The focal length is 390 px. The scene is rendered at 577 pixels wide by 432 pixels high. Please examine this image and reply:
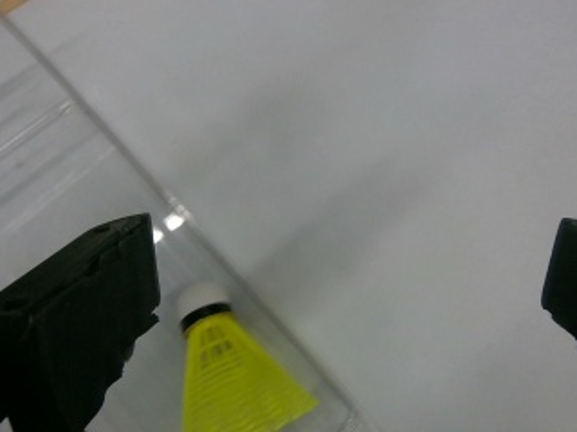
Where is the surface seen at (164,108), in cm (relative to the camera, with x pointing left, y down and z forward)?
(7.5, -6.5, 24.2)

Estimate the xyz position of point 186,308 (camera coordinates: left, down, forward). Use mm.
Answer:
(51, 47, 202)

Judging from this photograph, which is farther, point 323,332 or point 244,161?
point 244,161

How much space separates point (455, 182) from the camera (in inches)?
9.11

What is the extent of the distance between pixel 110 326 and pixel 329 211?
0.166 metres

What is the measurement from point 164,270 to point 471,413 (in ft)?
0.608

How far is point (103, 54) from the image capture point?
25.0 cm

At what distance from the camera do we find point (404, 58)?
24.9 cm

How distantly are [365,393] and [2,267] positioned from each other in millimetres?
209

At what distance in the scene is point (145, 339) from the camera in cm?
21.5

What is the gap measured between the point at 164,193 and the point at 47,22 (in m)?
0.140

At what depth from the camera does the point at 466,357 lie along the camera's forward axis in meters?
0.211

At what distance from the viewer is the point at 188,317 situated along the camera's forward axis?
19.4 centimetres

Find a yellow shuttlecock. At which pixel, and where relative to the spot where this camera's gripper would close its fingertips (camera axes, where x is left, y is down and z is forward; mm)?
(231, 378), offset (44, 70, 72)

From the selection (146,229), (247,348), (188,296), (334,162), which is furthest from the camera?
(334,162)

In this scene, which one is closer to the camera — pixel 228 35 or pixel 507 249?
pixel 507 249

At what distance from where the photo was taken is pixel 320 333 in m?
0.213

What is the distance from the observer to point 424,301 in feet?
0.712
